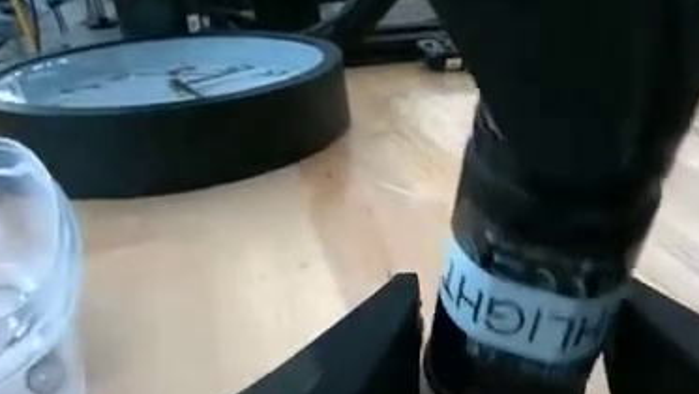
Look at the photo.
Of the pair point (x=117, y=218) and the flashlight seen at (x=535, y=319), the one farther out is point (x=117, y=218).
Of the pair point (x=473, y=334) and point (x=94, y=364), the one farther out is point (x=94, y=364).
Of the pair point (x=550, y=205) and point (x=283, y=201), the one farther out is point (x=283, y=201).
